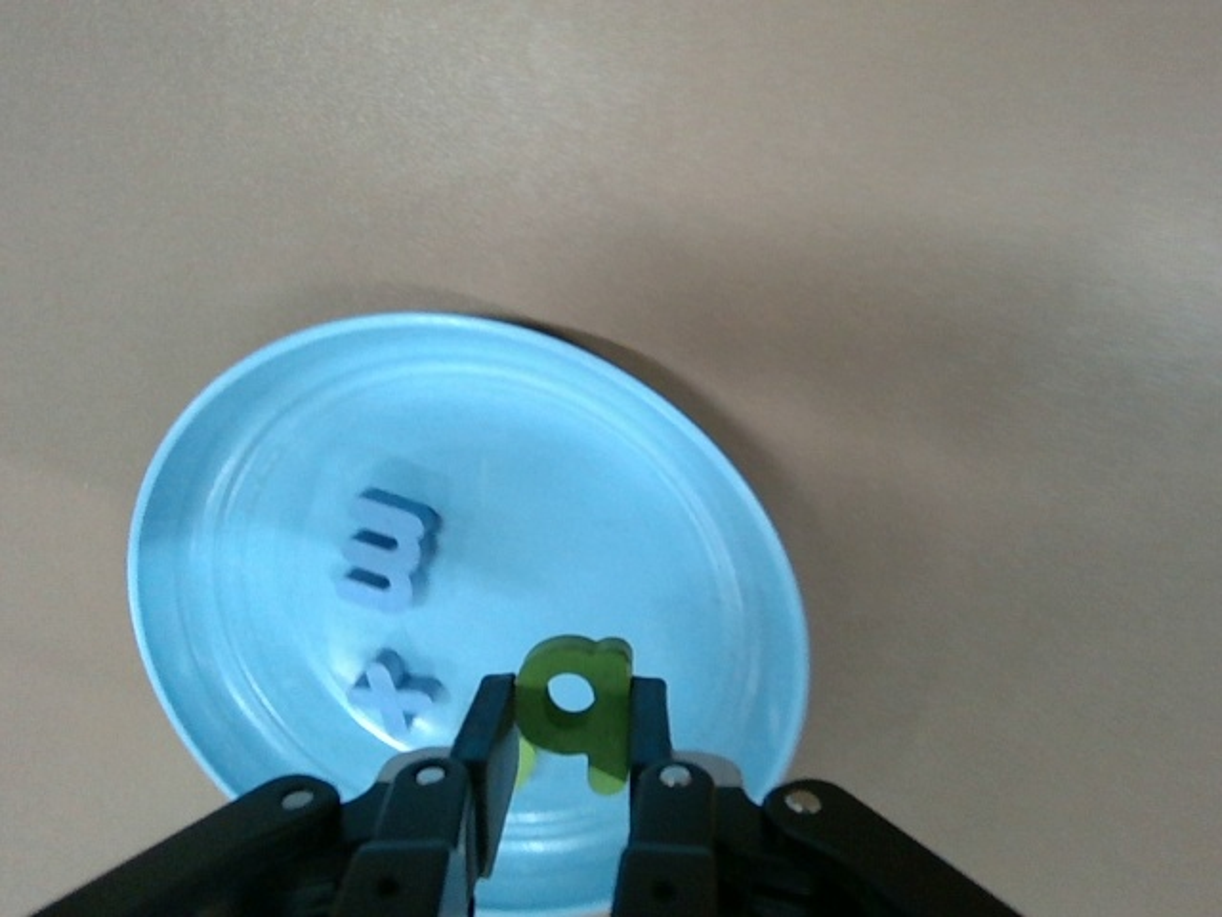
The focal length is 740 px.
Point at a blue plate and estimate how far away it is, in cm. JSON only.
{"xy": [472, 457], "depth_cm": 21.5}
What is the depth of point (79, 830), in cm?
29.4
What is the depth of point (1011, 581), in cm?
21.2
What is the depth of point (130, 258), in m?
0.21
